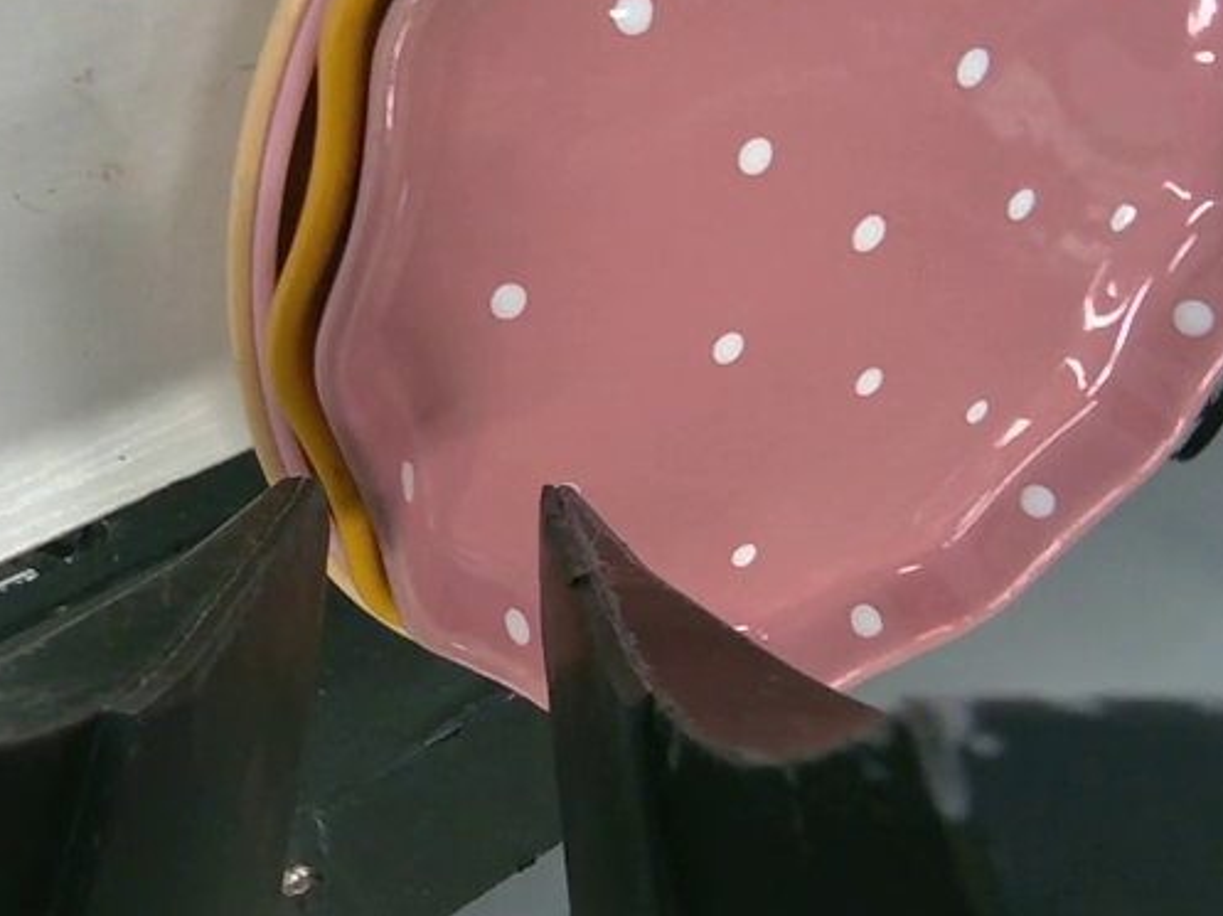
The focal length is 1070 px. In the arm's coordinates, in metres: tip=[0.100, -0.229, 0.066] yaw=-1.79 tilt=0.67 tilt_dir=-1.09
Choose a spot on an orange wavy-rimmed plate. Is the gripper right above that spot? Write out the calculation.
Orange wavy-rimmed plate: at (343, 84)
Going straight down, the gripper lands at: (383, 455)
Offset right in the image ≈ -0.004 m
Offset up in the image ≈ 0.055 m
Image right, in the arm's axes = (cos(yaw), sin(yaw)) = (cos(-1.79), sin(-1.79)) = (-0.217, -0.976)
Image up, in the arm's axes = (-sin(yaw), cos(yaw)) = (0.976, -0.217)
Move = offset right · image right + offset up · image up = -0.004 · (-0.217, -0.976) + 0.055 · (0.976, -0.217) = (0.055, -0.008) m
Target = tip + move = (0.100, -0.229) + (0.055, -0.008) = (0.155, -0.237) m
Length of the move = √(0.055² + (-0.008)²) = 0.056 m
Lined up (within 0.02 m)? 0.056 ≥ 0.02, so no
